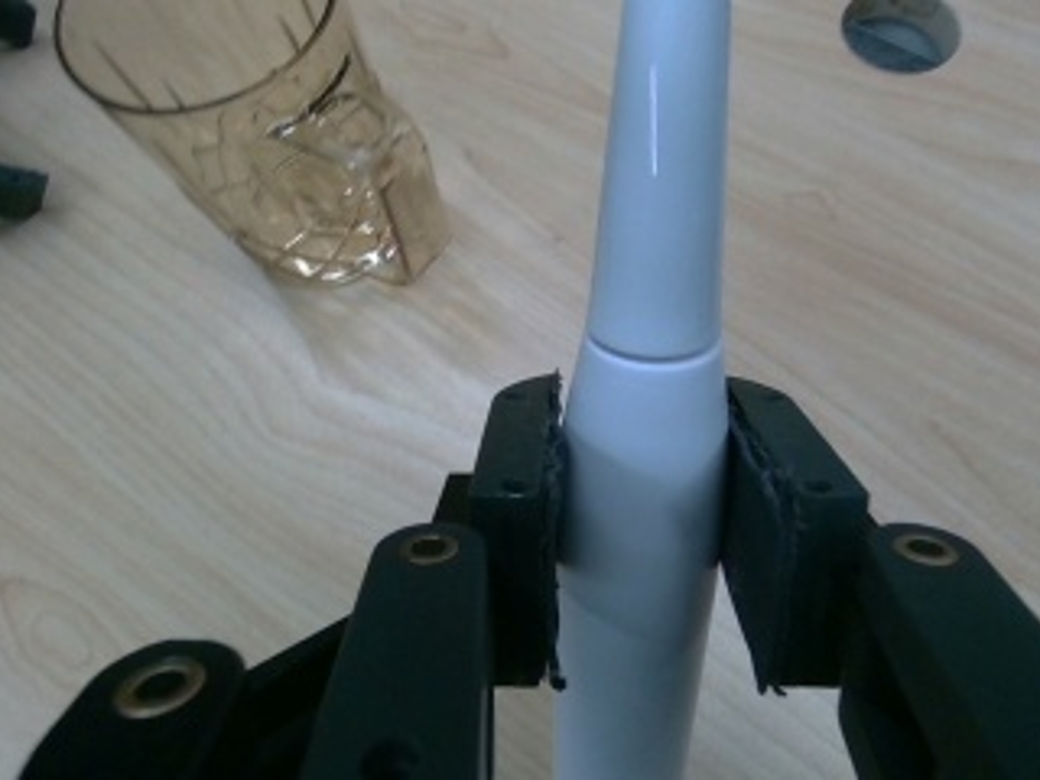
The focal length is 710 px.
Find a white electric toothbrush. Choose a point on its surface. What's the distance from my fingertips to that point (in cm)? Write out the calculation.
Where the fingertips would meet: pixel (633, 430), depth ≈ 11.2 cm
White electric toothbrush: pixel (648, 398), depth ≈ 8.2 cm
Forward = object depth − fingertip depth = 8.2 − 11.2 = -3.0 cm
Right of the fingertips ≈ -0.1 cm
Down from the fingertips ≈ -0.6 cm
Straight-line distance = √(forward² + right² + down²) = √((-3.0)² + (-0.1)² + (-0.6)²) = 3.1 cm
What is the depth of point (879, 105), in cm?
28.9
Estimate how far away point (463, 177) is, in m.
0.29
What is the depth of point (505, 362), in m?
0.26
